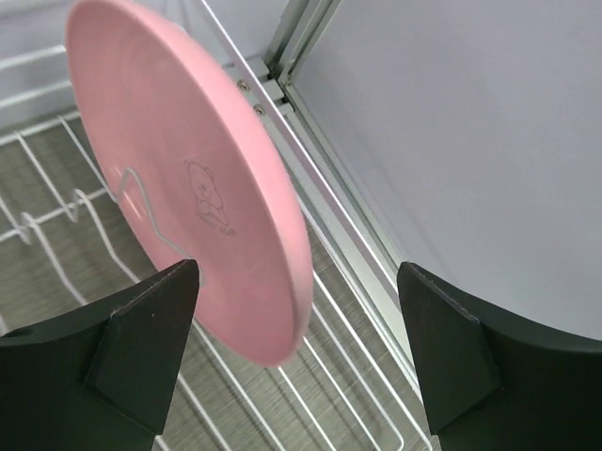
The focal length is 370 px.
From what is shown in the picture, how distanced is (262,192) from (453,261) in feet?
1.034

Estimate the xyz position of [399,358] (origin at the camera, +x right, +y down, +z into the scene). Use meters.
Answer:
(0.092, 0.127, 0.348)

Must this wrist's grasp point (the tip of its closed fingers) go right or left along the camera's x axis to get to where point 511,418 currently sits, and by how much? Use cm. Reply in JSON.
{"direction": "right", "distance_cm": 4.3}

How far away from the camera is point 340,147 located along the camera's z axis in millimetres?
428

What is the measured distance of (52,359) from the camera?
6.4 cm

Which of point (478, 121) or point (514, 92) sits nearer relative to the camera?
point (514, 92)

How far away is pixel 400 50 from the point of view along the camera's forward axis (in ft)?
1.024

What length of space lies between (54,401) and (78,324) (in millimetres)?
19

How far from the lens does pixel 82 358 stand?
0.237 ft

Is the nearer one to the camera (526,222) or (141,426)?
(141,426)

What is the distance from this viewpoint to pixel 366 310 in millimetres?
349

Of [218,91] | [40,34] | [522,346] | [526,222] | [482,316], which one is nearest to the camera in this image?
[522,346]

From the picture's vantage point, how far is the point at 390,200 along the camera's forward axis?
16.03 inches

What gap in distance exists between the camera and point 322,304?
0.334 metres

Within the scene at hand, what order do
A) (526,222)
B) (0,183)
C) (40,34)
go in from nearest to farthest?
(40,34)
(0,183)
(526,222)

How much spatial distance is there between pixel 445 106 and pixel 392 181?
10.6cm

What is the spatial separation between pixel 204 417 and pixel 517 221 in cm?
29.2

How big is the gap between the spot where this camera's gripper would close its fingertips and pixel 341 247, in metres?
0.211

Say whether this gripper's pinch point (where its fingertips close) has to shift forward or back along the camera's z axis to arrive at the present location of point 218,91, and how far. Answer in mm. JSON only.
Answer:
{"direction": "back", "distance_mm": 35}

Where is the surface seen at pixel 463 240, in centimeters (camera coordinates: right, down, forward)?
(15.5, 1.5, 35.4)

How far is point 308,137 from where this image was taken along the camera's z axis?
0.399m

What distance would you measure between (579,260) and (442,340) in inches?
9.66

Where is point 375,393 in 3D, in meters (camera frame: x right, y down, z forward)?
(0.066, 0.152, 0.330)

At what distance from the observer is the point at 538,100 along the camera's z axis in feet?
0.816

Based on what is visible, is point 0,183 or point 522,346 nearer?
point 522,346

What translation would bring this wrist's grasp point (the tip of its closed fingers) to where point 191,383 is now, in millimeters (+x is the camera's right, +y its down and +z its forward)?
(-81, 101, 126)

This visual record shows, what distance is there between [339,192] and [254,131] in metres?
0.279
